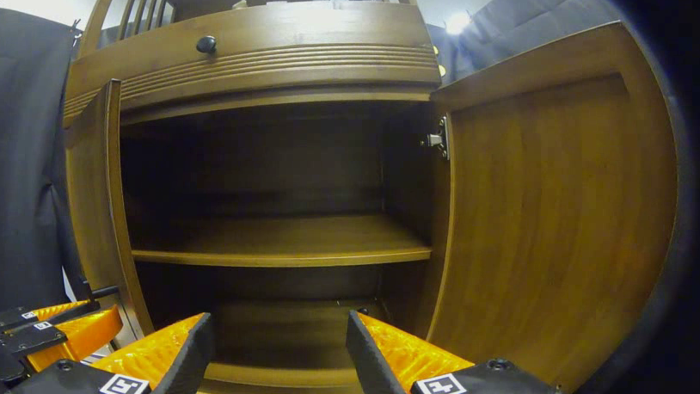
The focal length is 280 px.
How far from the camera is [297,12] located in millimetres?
280

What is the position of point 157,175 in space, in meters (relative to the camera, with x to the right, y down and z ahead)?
(-0.470, -0.066, 0.561)

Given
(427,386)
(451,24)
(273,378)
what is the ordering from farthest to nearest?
(451,24), (273,378), (427,386)

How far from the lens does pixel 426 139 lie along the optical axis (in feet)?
1.185

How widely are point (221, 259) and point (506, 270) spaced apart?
0.346m

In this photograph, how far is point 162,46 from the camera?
257mm

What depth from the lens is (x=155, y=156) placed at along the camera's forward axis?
55.2 centimetres

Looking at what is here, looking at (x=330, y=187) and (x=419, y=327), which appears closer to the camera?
(x=419, y=327)

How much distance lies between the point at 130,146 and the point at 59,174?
1.644ft

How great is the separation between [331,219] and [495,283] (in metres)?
0.402

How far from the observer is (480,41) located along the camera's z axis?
922 mm

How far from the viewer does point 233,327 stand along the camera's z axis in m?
0.556

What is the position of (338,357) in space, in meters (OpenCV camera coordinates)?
(-0.002, 0.368, 0.478)

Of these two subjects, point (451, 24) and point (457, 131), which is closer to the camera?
point (457, 131)

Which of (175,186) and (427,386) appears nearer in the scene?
(427,386)

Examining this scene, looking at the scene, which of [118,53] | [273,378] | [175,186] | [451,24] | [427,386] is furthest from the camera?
[451,24]

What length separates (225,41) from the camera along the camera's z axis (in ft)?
0.889

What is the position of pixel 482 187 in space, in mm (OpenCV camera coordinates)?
(134, -11, 255)

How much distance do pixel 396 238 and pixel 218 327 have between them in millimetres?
490

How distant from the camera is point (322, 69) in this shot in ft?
0.950

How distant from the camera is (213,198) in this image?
2.125 ft

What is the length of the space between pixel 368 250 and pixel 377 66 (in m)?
0.269

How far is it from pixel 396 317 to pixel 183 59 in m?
0.655
